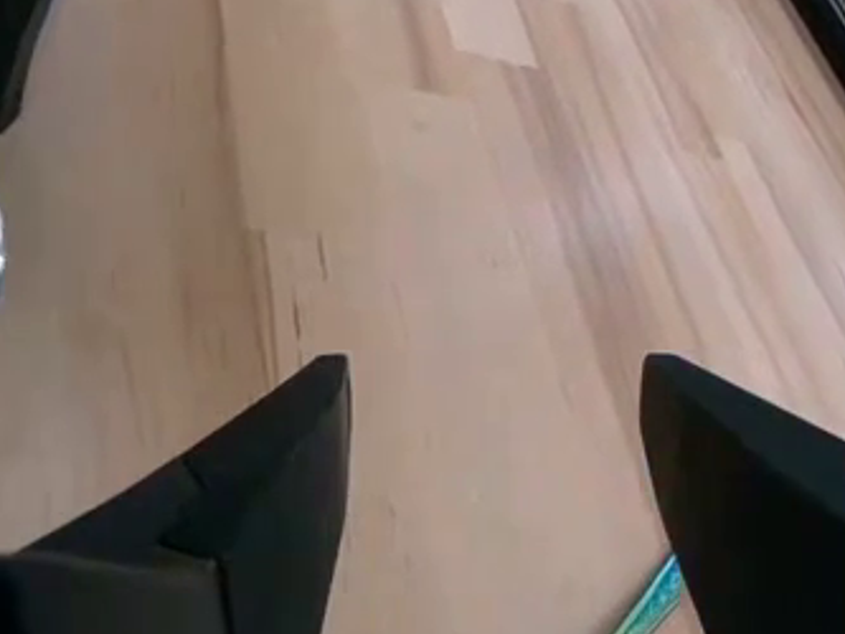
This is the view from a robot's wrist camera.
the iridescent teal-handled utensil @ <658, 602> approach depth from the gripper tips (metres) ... 0.078
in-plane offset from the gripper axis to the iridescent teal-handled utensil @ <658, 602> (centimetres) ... 5.1 to the right, then 11.4 down
